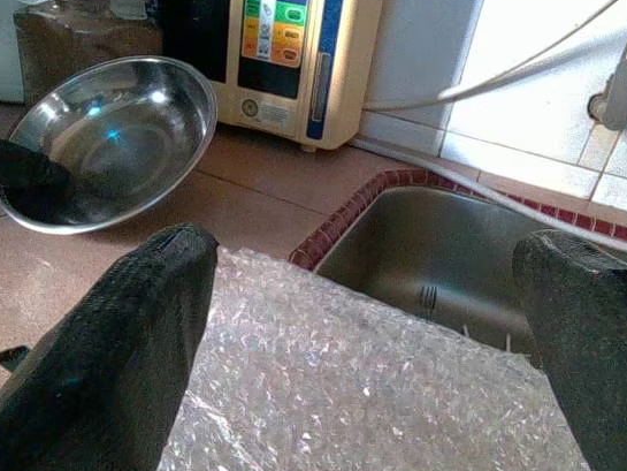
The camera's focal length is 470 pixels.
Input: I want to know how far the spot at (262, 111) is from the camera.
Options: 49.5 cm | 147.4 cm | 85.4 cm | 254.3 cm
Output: 49.5 cm
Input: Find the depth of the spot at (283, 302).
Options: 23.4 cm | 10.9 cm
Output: 23.4 cm
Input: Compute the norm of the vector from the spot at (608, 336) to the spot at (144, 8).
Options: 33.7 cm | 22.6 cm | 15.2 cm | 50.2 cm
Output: 50.2 cm
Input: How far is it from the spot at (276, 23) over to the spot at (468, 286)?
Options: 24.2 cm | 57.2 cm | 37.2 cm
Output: 37.2 cm
